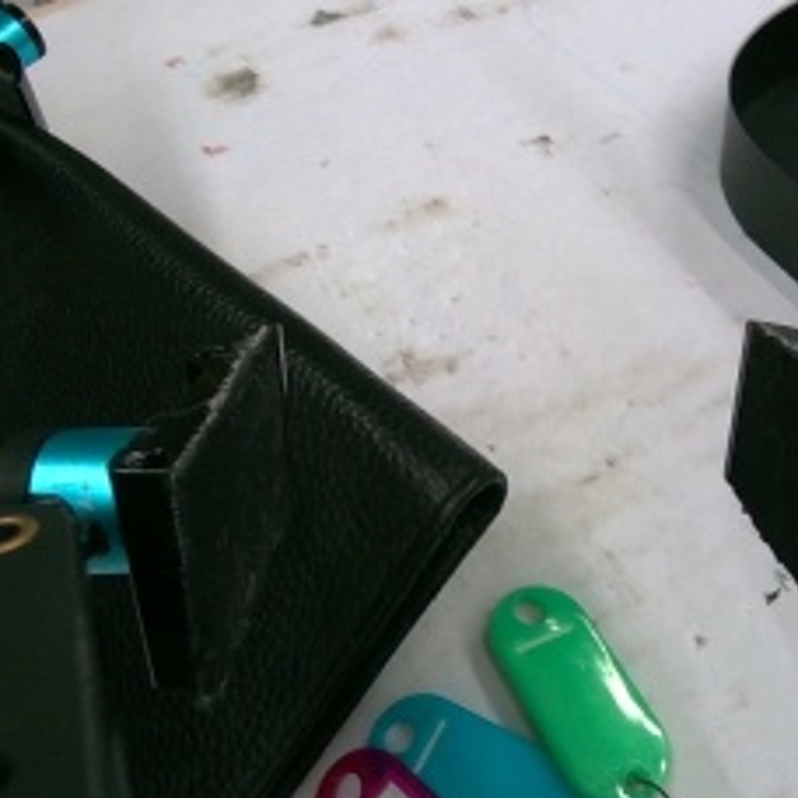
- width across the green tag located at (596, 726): 2 cm
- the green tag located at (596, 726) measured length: 5 cm
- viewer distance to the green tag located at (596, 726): 14 cm
